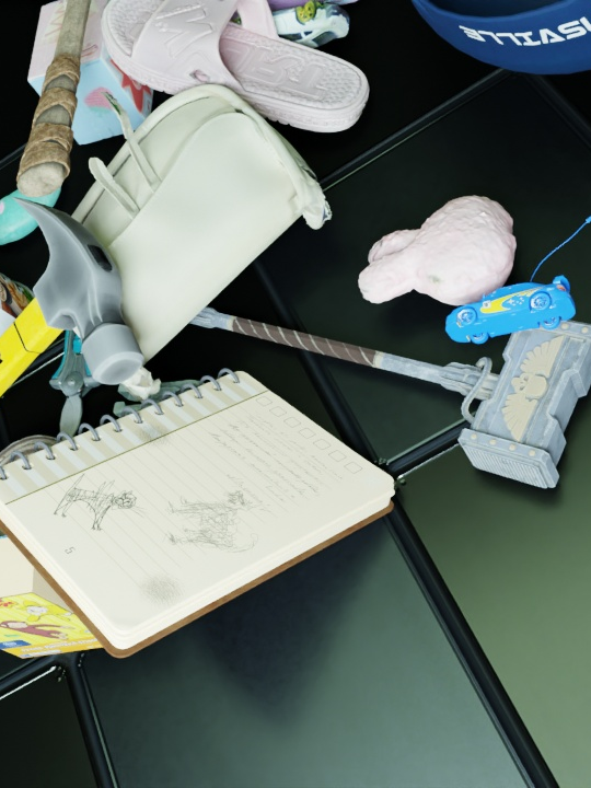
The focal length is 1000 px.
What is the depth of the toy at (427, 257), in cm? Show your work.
Edges: (363, 298), (512, 219)
Real size ≈ 11.5 cm
Apparent size = √((512 − 363)² + (298 − 219)²) = 169 px
Depth = focal length × real size / apparent size = 1000 × 11.5 / 169 = 68.0 cm
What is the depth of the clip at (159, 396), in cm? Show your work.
Edges: (112, 413), (200, 382)
Real size ≈ 7.1 cm
Apparent size = √((200 − 112)² + (413 − 382)²) = 93 px
Depth = focal length × real size / apparent size = 1000 × 7.1 / 93 = 76.3 cm
